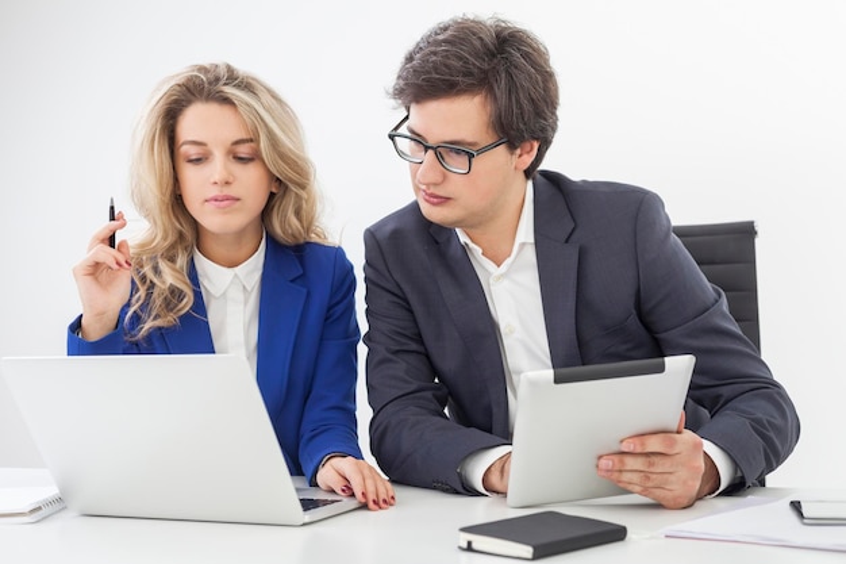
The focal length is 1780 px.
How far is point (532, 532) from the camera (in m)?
1.855
